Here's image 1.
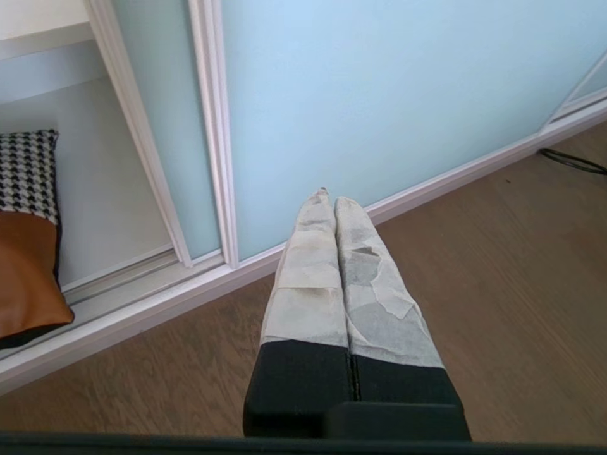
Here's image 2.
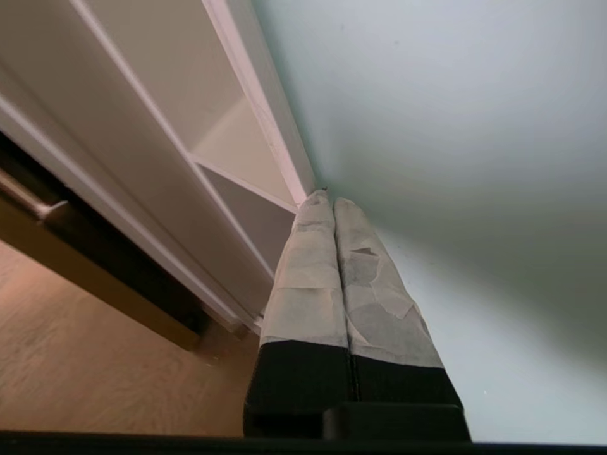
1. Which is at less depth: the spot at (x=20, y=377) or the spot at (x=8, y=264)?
The spot at (x=20, y=377).
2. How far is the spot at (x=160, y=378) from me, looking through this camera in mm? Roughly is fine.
905 mm.
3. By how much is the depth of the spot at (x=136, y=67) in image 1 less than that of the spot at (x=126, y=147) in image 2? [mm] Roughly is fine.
106 mm.
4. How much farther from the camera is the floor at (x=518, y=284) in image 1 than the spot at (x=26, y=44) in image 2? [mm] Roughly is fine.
546 mm.
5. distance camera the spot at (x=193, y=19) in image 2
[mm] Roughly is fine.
465 mm.
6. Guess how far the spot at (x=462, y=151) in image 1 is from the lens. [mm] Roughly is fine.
866 mm.
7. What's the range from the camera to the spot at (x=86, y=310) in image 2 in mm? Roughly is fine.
1052 mm.
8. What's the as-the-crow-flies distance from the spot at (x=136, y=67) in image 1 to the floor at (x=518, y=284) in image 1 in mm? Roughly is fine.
873 mm.
